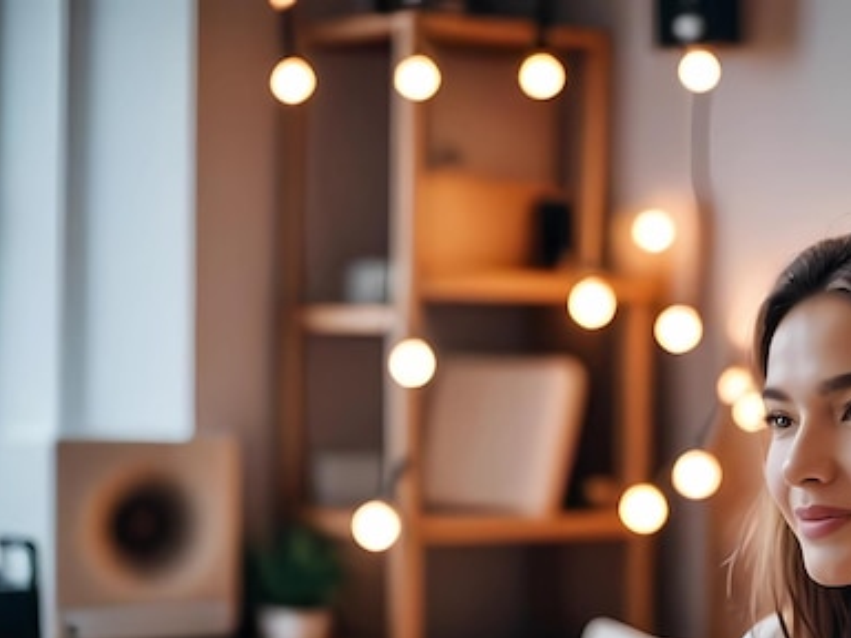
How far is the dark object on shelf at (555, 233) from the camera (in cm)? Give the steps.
Edge pixels: (554, 198), (552, 268)
True size ≈ 11.2 cm
Size in pixels = sqrt((554 - 552)^2 + (268 - 198)^2) = 70 px
Focal length ≈ 1750 px
Distance = focal length * true size / size in pixels = 1750 * 11.2 / 70 = 280.0 cm
